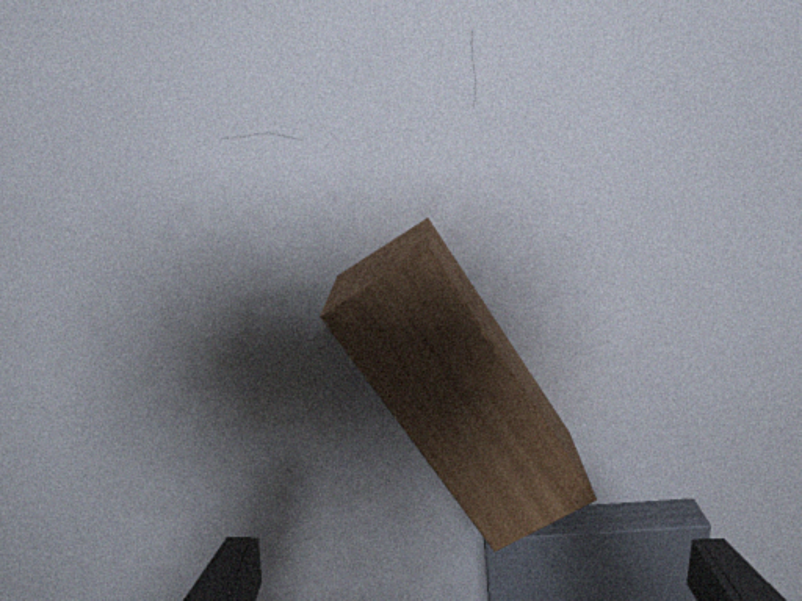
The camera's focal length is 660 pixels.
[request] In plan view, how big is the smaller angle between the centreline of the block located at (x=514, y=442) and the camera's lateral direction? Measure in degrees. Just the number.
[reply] 56
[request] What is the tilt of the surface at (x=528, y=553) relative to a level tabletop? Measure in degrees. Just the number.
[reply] 0
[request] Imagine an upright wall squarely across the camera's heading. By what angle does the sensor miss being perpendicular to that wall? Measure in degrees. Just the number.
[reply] 19
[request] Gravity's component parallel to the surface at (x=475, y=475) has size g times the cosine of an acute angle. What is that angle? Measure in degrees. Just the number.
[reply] 90
